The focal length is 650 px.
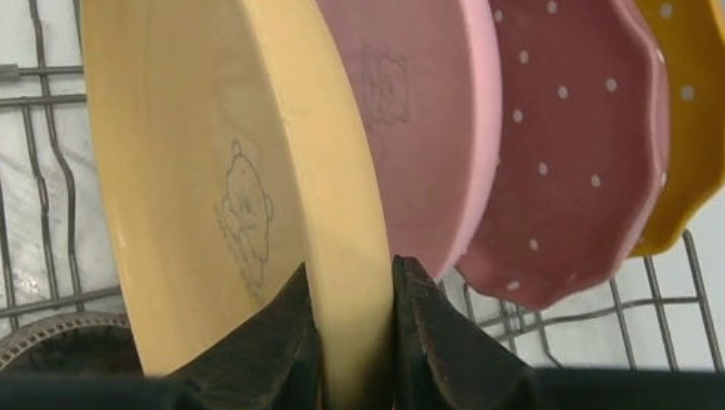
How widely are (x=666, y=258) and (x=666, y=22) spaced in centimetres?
27.9

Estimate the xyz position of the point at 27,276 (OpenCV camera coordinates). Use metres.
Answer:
(-0.161, 0.034, 0.312)

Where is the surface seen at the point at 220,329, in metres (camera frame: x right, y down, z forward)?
(-0.051, 0.044, 0.231)

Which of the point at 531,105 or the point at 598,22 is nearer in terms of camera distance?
the point at 598,22

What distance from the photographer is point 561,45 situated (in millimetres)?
306

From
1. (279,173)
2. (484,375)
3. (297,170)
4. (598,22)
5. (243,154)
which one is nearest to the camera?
(484,375)

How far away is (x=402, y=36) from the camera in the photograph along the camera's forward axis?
267 mm

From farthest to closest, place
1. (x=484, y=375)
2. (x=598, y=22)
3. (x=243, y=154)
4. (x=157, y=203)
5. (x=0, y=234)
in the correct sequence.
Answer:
(x=0, y=234), (x=598, y=22), (x=157, y=203), (x=243, y=154), (x=484, y=375)

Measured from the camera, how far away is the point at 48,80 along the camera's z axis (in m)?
0.328

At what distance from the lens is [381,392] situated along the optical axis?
11.0 cm

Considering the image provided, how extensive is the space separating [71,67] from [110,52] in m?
0.110

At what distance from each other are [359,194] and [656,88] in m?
0.197

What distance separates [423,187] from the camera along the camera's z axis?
258mm

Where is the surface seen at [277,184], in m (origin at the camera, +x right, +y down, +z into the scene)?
(-0.022, -0.006, 0.170)

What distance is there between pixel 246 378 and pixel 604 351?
0.462 m

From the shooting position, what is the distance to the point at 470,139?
21.6 cm

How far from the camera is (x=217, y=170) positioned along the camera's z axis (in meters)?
0.211

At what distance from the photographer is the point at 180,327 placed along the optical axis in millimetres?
249

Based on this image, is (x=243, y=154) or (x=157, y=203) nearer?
(x=243, y=154)

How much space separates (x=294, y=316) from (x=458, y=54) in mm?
142

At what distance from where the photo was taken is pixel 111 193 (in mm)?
260

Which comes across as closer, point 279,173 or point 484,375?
point 484,375
